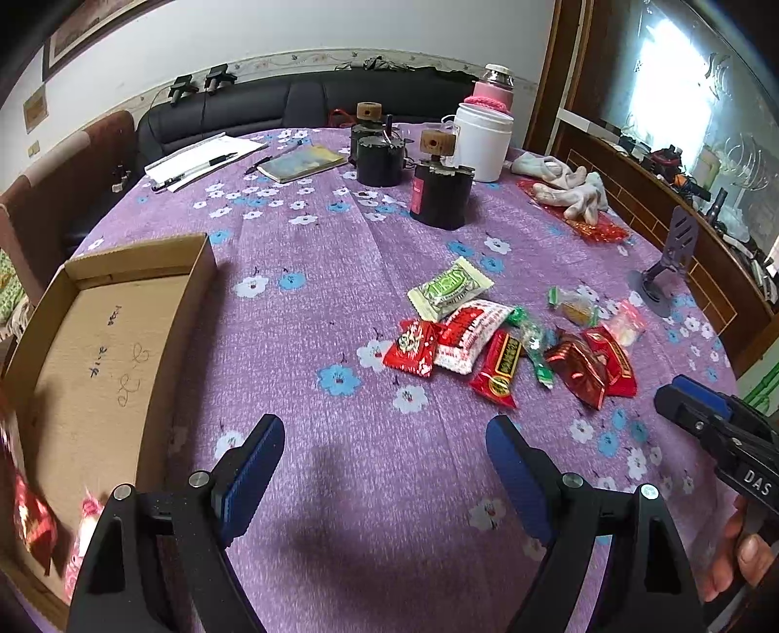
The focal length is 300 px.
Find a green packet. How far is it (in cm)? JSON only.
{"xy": [463, 282], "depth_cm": 19.8}
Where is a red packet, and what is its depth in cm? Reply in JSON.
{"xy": [621, 379], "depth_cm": 16.8}
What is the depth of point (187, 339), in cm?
16.4
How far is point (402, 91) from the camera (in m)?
1.02
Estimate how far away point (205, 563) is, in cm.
4.0
